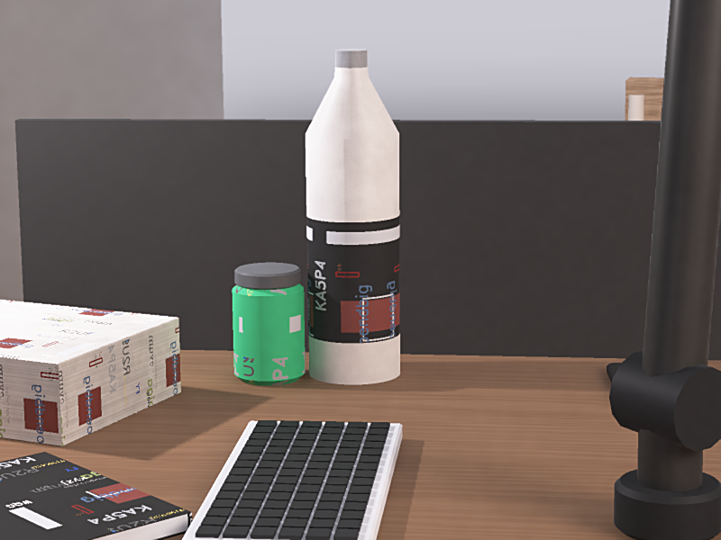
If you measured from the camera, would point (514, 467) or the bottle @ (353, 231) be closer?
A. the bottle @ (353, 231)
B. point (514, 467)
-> B.
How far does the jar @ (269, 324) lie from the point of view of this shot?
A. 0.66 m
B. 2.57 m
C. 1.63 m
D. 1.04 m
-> C.
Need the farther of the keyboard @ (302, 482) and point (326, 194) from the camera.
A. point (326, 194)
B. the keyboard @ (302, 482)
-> A.
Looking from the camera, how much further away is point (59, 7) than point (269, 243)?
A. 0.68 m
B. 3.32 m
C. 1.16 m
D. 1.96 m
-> B.
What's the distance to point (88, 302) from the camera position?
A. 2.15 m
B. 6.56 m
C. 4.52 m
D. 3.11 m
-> A.
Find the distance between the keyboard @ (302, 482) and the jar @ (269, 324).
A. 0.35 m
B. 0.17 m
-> A.
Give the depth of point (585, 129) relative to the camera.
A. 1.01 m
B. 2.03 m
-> B.
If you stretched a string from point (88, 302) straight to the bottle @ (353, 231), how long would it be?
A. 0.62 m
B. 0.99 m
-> A.
